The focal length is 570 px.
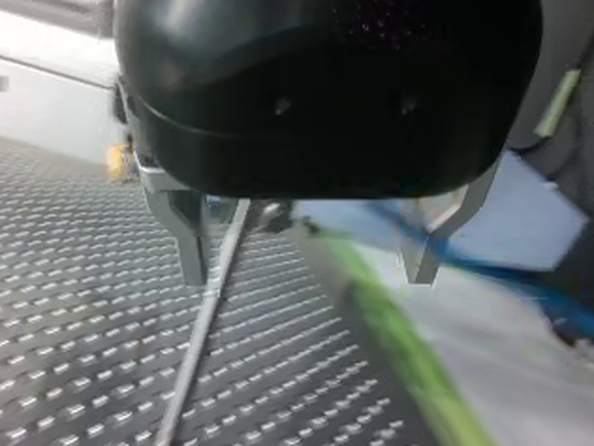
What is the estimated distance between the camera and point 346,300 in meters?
0.48

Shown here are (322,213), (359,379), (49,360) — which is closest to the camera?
(49,360)

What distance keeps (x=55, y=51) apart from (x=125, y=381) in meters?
0.98

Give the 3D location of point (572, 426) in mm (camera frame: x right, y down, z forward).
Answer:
(197, 146, 419)

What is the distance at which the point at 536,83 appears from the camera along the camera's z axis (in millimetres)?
1152

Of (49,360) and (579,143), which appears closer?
(49,360)

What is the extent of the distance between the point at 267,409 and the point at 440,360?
186mm

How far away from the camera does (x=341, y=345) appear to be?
1.279ft

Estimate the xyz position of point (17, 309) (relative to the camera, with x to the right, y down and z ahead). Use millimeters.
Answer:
(-148, 46, 295)

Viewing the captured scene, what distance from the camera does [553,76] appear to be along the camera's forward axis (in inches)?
44.65

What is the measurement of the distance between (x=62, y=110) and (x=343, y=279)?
734 millimetres

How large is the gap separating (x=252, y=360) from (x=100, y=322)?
3.49 inches

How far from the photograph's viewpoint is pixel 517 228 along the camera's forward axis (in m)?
0.90

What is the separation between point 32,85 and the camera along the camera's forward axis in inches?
39.60

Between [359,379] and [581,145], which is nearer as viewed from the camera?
[359,379]

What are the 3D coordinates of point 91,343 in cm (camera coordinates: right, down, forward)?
(-10.6, 6.2, 28.8)

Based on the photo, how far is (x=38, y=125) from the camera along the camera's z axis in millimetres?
1025

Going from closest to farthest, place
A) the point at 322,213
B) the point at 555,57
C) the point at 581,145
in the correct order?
the point at 322,213, the point at 581,145, the point at 555,57

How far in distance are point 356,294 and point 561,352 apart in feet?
0.92

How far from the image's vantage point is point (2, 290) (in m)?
0.31

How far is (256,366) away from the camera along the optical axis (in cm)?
32.3

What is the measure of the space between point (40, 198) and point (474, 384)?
0.37 metres

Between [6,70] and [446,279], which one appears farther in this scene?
[6,70]
